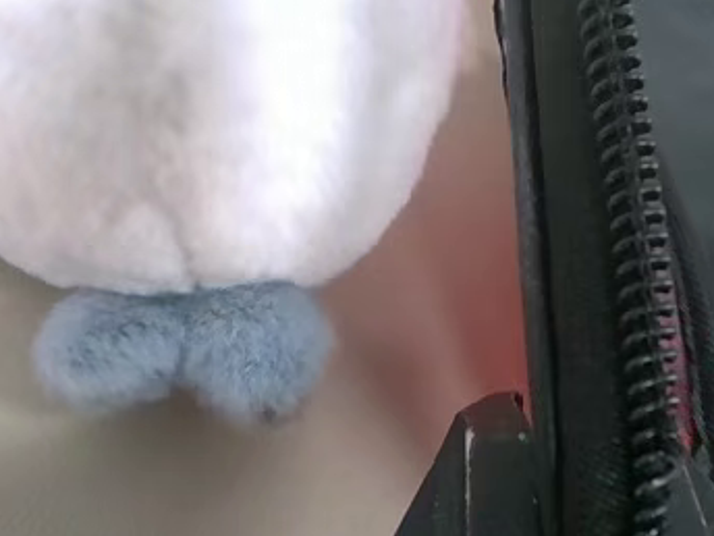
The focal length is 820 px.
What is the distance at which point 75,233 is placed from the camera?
10.8 cm

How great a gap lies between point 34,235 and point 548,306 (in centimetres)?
7.0

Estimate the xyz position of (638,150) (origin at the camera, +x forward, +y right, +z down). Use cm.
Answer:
(6.8, 2.4, -1.0)

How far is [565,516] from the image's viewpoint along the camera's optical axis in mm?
63

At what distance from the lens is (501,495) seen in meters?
0.069

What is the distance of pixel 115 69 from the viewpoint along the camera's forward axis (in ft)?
0.321

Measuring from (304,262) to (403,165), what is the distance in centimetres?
2.1

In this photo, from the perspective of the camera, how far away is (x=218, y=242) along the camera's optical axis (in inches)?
4.22

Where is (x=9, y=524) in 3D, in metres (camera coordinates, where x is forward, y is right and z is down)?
(0.114, -0.046, 0.035)

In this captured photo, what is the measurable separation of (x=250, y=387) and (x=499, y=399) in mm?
41

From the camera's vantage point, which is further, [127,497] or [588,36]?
[127,497]

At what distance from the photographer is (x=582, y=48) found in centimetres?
7.2

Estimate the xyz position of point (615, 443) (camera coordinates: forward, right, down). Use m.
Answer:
(0.061, 0.020, 0.014)

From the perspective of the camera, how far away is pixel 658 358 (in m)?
0.062

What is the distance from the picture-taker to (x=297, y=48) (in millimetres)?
104

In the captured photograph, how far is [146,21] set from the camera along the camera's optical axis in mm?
96

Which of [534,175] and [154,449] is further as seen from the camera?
[154,449]

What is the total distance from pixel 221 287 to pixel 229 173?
0.69 inches

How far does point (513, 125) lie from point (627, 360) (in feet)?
0.092

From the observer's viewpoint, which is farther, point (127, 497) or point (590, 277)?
point (127, 497)
